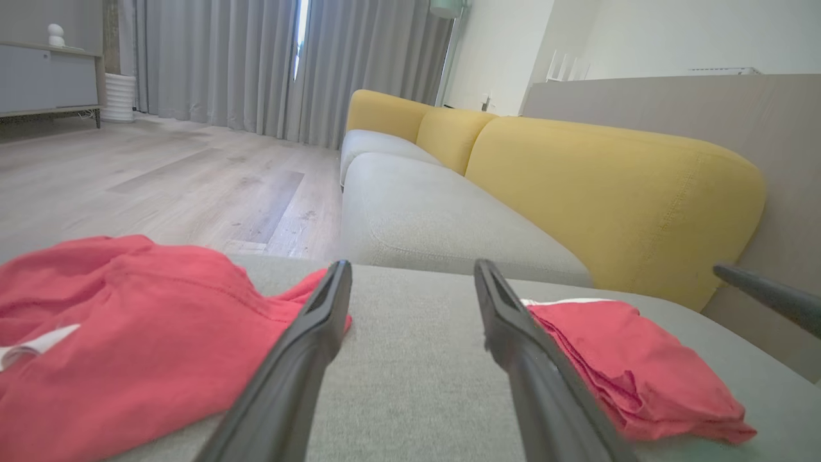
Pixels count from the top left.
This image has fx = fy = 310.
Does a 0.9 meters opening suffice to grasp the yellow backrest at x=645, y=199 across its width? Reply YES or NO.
YES
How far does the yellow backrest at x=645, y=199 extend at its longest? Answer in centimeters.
109.4 centimeters
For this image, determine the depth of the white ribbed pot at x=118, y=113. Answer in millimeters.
2280 millimeters
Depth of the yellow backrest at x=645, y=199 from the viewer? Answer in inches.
27.1 inches
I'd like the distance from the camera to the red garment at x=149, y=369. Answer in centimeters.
16.7 centimeters
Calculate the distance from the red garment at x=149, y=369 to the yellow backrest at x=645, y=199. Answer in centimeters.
86.5 centimeters
